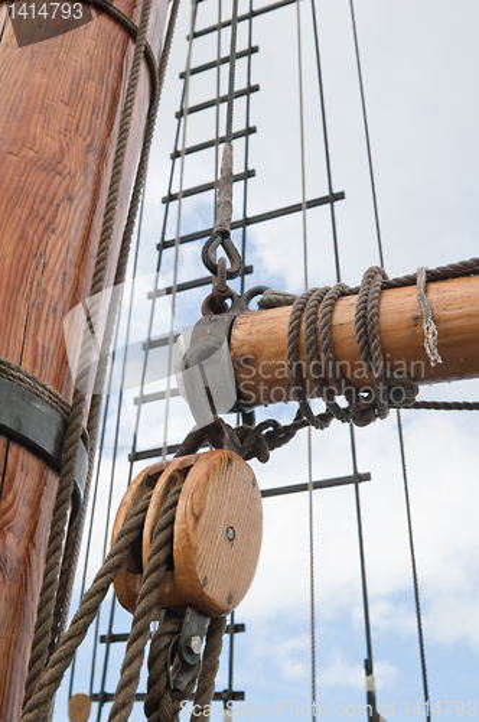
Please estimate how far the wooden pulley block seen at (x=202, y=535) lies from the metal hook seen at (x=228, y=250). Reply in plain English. About 1.8 ft.
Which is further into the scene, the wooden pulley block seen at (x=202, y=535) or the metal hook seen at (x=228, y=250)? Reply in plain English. My answer is the metal hook.
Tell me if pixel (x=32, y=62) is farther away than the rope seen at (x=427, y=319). Yes.
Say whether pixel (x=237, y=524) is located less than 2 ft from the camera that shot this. No.
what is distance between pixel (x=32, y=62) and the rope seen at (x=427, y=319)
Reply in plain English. roughly 2.7 ft
